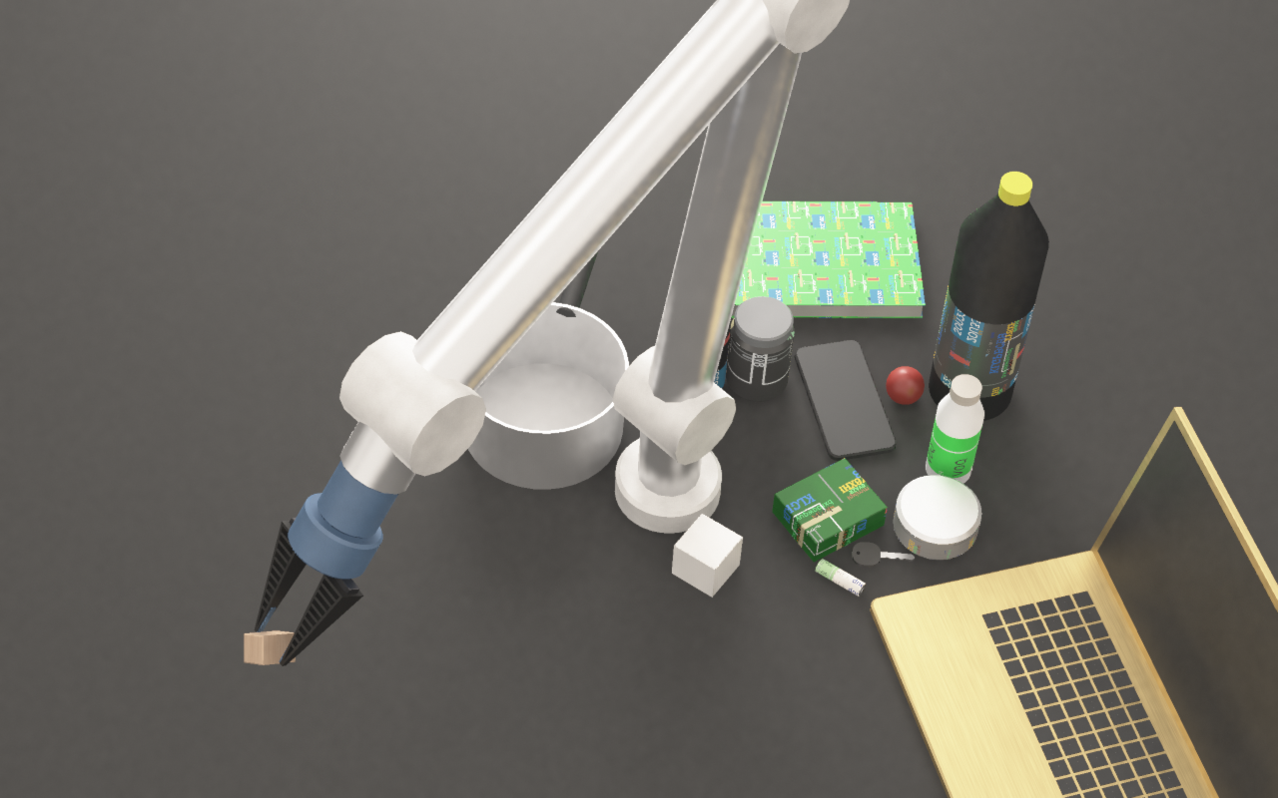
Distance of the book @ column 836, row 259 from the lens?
8.8 ft
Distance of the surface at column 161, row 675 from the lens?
7.7 ft
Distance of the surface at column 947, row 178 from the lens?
9.2 ft
